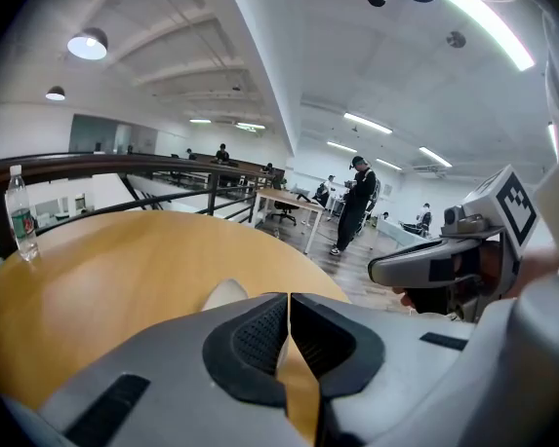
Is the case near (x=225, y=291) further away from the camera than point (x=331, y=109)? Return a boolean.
false

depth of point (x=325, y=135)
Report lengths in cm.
517.8 cm

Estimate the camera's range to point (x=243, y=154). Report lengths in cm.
568.7 cm

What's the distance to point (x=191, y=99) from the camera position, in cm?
414.1 cm

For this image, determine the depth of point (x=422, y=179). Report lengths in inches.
178.7 in

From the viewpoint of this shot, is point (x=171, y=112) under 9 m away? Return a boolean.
true

